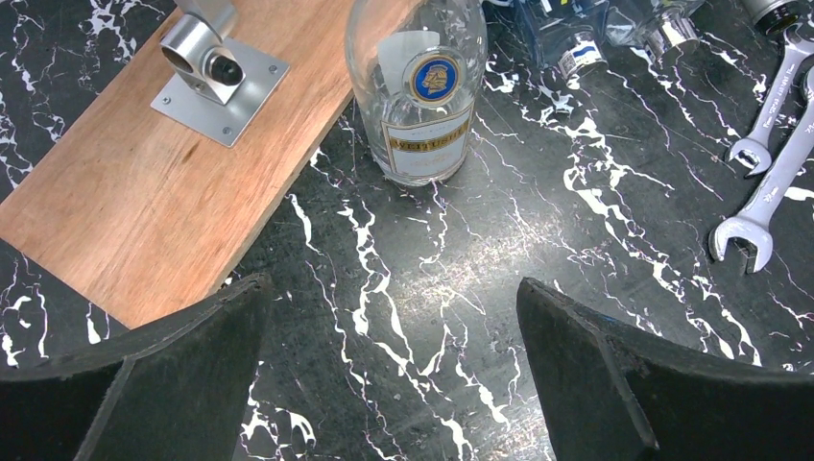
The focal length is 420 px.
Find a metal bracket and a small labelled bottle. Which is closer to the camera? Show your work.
Metal bracket: pixel (213, 96), depth ~ 37.3 cm
Small labelled bottle: pixel (417, 61), depth ~ 22.3 cm
Comparison: 22.3 < 37.3
Answer: small labelled bottle
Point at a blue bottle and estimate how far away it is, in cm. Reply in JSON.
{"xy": [648, 23], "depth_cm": 34.0}
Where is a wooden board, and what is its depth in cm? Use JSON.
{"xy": [136, 211], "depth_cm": 36.1}
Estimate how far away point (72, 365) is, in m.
0.069
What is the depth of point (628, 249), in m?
0.336
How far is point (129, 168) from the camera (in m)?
0.375
